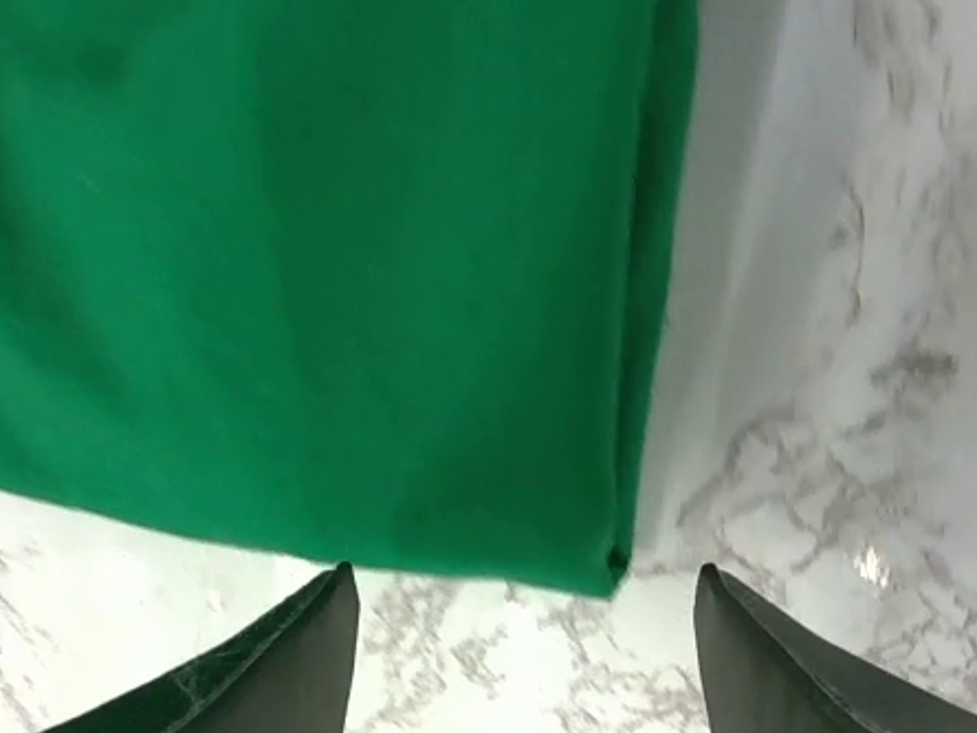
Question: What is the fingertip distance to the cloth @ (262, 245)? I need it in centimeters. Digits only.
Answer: 7.2

